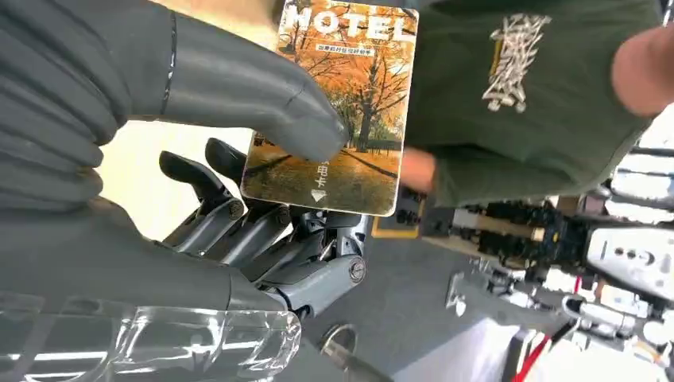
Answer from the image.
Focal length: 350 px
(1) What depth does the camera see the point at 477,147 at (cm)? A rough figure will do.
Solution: 64 centimetres from the camera.
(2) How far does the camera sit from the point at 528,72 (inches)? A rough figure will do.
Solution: 23 inches or so.
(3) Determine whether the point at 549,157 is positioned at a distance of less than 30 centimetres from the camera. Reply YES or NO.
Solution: NO.
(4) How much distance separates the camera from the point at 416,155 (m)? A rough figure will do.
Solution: Roughly 0.68 metres from the viewpoint.
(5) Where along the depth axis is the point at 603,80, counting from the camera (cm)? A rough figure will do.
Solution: It's roughly 52 centimetres from the lens.
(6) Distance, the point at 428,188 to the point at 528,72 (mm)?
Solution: It's about 262 millimetres.
